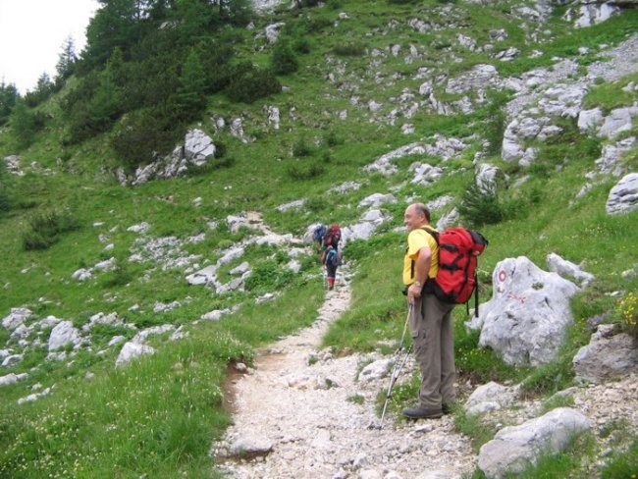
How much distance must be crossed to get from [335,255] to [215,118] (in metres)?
22.0

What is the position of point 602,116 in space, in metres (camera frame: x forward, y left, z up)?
(17.30, -9.27, 4.03)

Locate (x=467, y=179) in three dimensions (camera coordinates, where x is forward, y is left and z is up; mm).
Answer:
(21344, -6004, 2437)

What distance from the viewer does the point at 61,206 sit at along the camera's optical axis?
106 ft

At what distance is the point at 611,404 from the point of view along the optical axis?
5082 millimetres

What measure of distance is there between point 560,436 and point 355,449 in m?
2.53

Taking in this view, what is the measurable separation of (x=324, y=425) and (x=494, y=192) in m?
11.3

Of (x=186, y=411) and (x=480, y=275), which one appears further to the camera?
(x=480, y=275)

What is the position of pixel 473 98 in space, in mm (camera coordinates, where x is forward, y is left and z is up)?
(34281, -10025, 9134)

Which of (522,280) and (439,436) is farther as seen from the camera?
(522,280)

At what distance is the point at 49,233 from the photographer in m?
29.2

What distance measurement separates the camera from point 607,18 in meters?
41.4

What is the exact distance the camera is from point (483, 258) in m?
12.5

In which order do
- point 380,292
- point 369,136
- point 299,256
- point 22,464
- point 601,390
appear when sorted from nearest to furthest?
point 601,390
point 22,464
point 380,292
point 299,256
point 369,136

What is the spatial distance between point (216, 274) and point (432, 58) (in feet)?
90.1

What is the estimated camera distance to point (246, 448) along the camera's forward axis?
21.2 ft

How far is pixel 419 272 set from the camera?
21.1 feet

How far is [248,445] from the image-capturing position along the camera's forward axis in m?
6.50

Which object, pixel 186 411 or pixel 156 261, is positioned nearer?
pixel 186 411

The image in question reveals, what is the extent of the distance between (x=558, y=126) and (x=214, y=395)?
16.0 meters

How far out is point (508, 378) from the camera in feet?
22.8

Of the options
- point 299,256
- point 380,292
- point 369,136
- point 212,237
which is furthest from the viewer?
point 369,136

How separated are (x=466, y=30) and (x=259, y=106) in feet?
62.0
